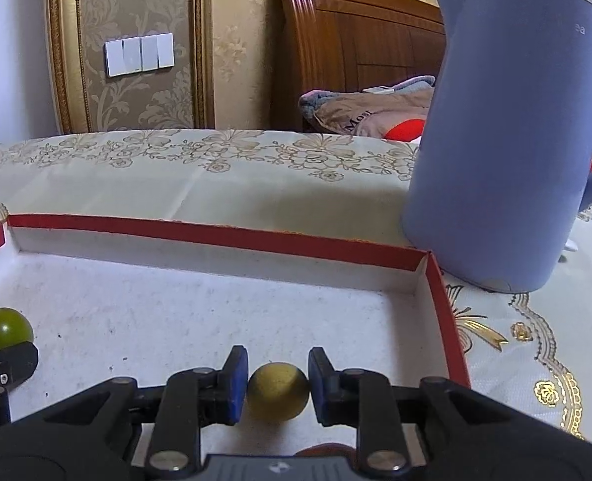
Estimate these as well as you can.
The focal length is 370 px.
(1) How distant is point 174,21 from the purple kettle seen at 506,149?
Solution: about 86.7 cm
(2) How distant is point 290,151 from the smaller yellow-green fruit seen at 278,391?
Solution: about 35.6 cm
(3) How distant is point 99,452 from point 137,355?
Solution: about 14.1 cm
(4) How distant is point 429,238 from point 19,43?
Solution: about 95.9 cm
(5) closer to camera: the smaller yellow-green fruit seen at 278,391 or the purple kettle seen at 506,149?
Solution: the smaller yellow-green fruit
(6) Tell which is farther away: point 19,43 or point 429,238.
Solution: point 19,43
